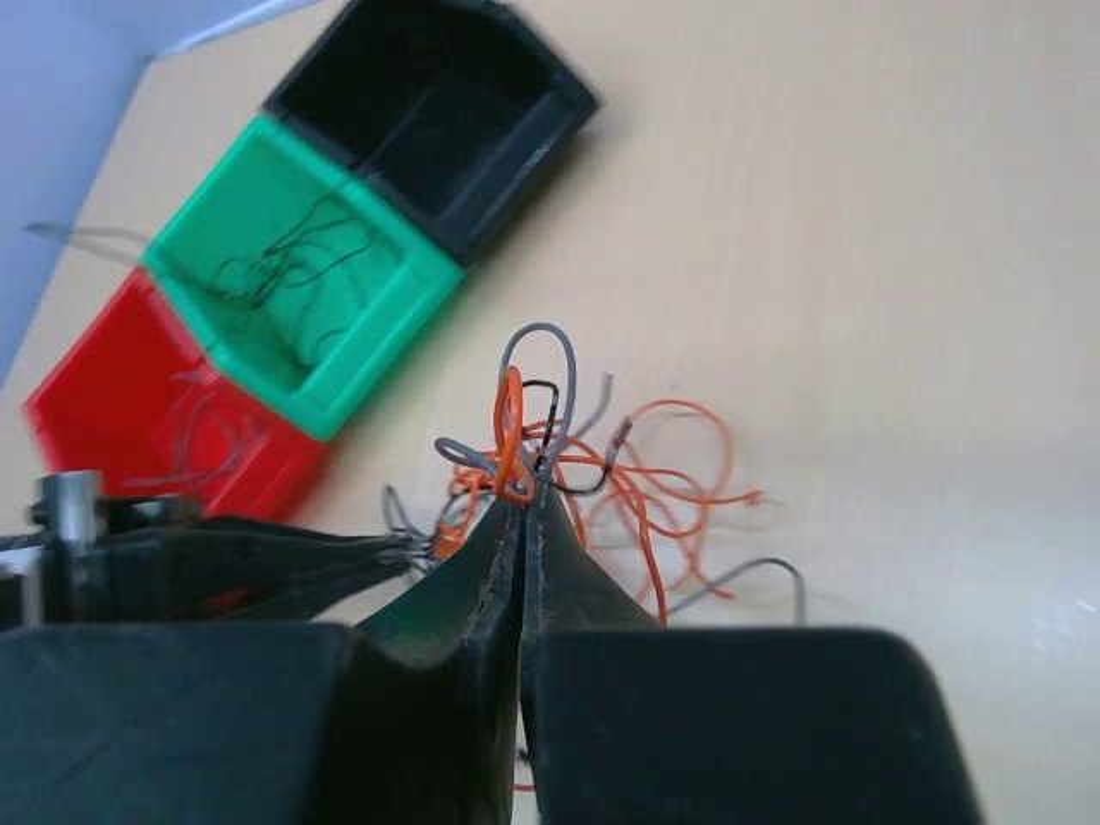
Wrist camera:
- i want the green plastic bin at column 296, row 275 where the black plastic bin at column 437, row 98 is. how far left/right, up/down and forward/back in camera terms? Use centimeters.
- 9.6 cm to the right / 12.4 cm up / 0.4 cm forward.
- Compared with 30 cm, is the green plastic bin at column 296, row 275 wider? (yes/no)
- No.
